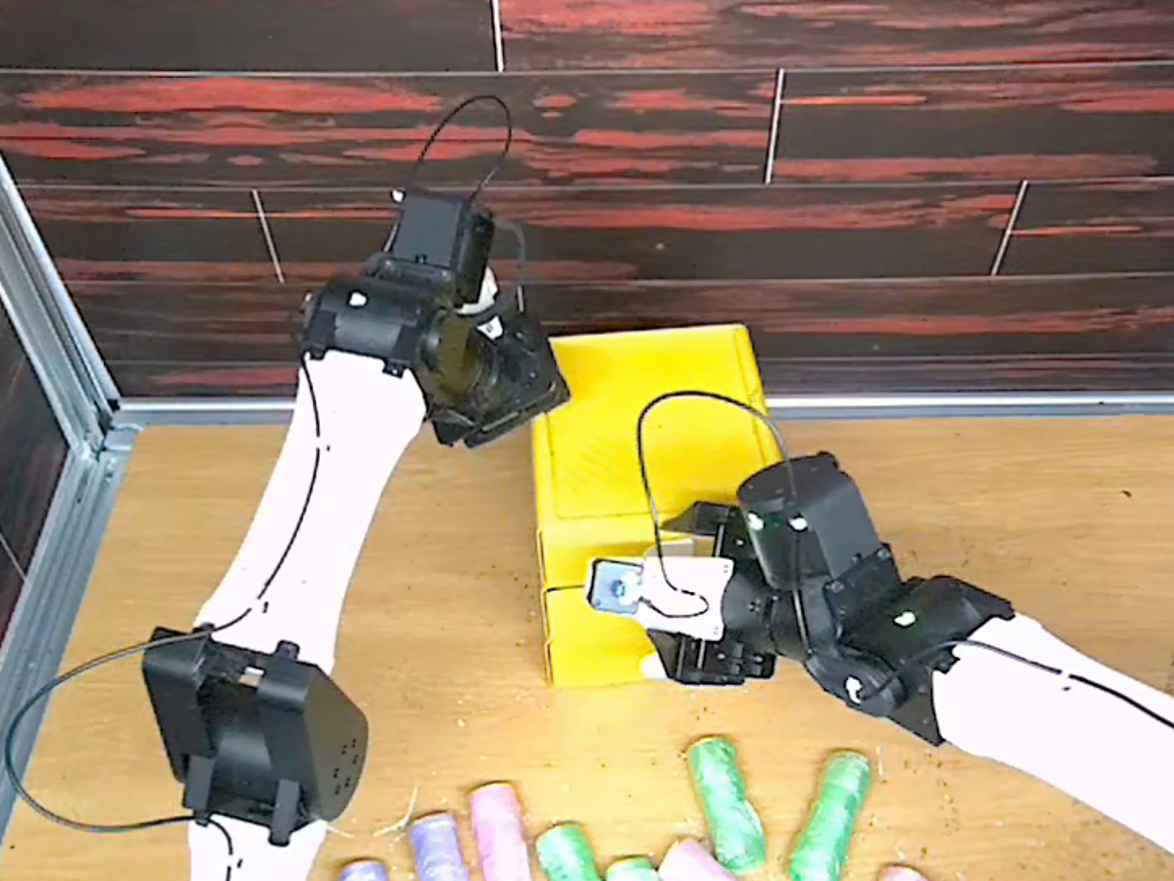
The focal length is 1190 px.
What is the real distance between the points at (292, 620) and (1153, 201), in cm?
86.2
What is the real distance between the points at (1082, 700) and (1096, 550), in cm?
62.2
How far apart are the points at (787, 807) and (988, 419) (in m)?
0.491
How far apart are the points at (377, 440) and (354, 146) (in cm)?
45.2
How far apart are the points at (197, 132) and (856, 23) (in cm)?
54.8
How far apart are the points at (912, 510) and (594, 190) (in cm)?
43.0
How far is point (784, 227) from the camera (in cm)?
106.2
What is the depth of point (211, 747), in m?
0.645
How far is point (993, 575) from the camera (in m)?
1.110
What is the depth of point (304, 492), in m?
0.638
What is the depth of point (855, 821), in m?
0.935
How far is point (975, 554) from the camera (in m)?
1.121
